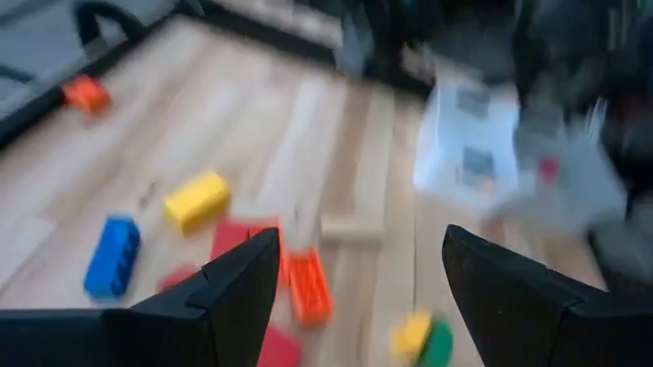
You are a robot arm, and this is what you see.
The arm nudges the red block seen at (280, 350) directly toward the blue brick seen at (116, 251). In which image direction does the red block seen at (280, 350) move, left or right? left
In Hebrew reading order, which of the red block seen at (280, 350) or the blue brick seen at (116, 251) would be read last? the blue brick
